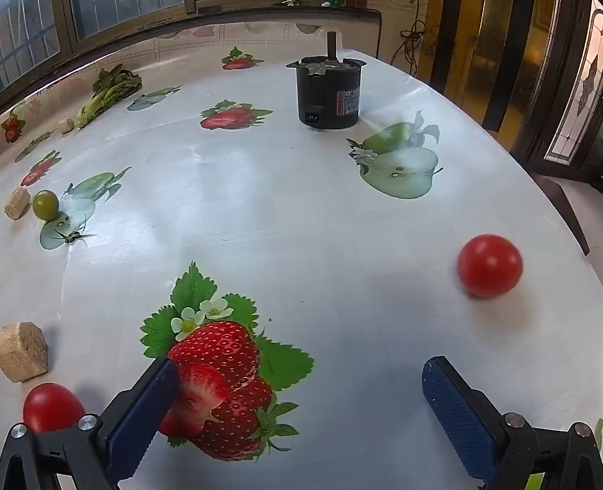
Q: what depth is the point at (492, 119) at
[centimeters] Number only.
A: 98
Q: which one closer to camera, the point at (78, 158) or the point at (278, 209)?
A: point at (278, 209)
Q: Quick one: depth of the point at (520, 368)? [centimeters] Number only.
A: 10
Q: Estimate how far from the lens the point at (296, 287) is. [centimeters] Number only.
A: 14
Q: From where this photo was taken, how far away is the point at (447, 344)? [centimeters] Number only.
A: 11
Q: Where along the depth axis is the point at (241, 316), counting from the camera? [centimeters] Number only.
A: 13
